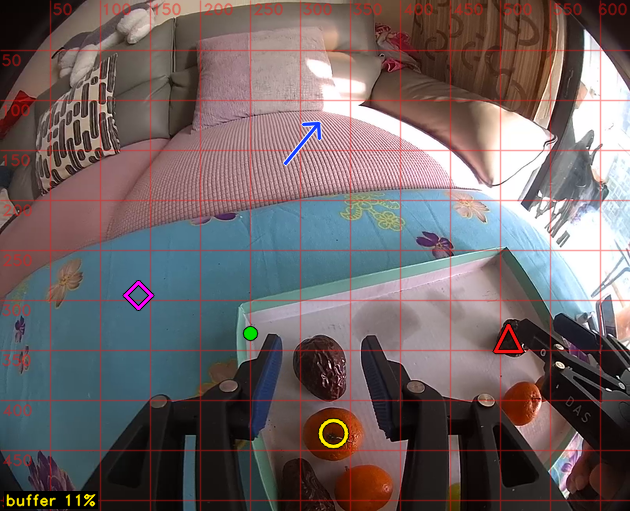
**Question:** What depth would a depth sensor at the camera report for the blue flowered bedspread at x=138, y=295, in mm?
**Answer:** Approximately 195 mm.

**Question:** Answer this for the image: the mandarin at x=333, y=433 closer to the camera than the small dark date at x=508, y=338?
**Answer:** yes

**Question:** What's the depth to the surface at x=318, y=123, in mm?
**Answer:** The surface at x=318, y=123 sits about 447 mm away.

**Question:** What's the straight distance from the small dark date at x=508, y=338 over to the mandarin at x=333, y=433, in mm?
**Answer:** Somewhere around 167 mm.

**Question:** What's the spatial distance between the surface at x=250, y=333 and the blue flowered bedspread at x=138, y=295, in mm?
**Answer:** I'd say 135 mm.

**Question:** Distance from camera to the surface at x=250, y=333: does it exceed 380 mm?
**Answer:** no

